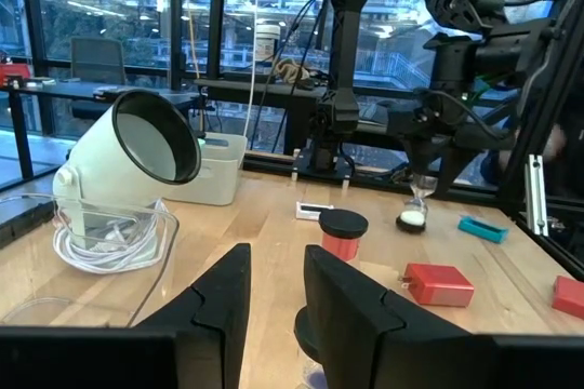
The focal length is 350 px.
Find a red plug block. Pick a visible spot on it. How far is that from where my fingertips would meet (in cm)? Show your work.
Where the fingertips would meet: pixel (275, 259), depth ~ 11.0 cm
Red plug block: pixel (440, 286), depth ~ 37.2 cm
Forward = object depth - fingertip depth = 37.2 - 11.0 = 26.2 cm
Right of the fingertips ~ 20.1 cm
Down from the fingertips ~ 7.6 cm
Straight-line distance = sqrt(forward**2 + right**2 + down**2) = sqrt(26.2**2 + 20.1**2 + 7.6**2) = 33.9 cm
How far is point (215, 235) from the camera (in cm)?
49.6
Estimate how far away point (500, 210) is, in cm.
68.3
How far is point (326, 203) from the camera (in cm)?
63.8
